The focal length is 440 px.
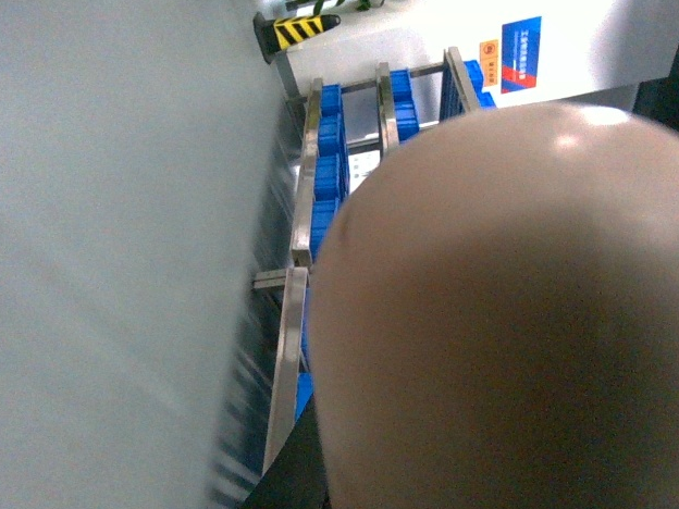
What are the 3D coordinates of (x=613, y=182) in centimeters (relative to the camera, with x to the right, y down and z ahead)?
(3.8, -1.0, 6.1)

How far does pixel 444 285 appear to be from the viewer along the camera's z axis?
62mm

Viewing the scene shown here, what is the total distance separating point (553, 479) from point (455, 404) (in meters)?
0.017

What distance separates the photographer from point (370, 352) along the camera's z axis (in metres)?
0.068

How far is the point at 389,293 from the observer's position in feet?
0.217

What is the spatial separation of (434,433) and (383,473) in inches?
0.47

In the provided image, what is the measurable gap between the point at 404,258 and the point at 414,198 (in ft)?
0.034

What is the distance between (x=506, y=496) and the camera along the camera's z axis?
62 mm

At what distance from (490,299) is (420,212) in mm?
17

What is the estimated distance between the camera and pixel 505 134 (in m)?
0.070

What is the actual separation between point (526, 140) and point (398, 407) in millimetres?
46

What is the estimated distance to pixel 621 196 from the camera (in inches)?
2.36

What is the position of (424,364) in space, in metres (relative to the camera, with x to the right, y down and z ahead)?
(0.012, 0.016, 0.063)

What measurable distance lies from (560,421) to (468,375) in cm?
1.4

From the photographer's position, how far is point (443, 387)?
63 mm

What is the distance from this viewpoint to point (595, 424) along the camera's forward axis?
58mm

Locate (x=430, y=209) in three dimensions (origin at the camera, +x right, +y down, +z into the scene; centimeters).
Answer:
(1.4, -0.7, 6.7)

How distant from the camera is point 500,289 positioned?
0.060 meters
